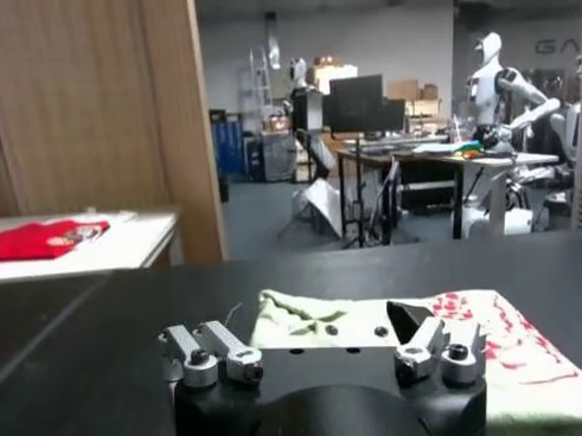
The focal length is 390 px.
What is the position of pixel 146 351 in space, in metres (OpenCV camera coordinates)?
(-0.160, 0.148, 0.435)

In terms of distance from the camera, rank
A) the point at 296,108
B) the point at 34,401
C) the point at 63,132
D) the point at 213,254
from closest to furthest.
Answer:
the point at 34,401 → the point at 213,254 → the point at 63,132 → the point at 296,108

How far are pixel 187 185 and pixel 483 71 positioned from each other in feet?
7.876

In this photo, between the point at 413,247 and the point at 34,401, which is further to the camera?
the point at 413,247

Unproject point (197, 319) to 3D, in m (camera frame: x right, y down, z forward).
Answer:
(-0.119, 0.129, 0.498)

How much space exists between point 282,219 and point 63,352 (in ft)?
12.076

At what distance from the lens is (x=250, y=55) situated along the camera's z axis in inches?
284.30

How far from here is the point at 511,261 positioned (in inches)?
23.34

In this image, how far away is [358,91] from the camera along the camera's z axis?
2.238 meters

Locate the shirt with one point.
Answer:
[539, 374]

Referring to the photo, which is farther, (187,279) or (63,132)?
(63,132)

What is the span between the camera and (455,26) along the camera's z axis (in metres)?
6.763

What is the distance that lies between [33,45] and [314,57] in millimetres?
6434

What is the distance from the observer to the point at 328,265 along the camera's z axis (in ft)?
2.073

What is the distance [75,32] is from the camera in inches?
49.86

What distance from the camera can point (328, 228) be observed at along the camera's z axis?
143.06 inches

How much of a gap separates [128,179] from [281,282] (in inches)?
40.75

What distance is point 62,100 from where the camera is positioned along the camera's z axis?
4.278 ft
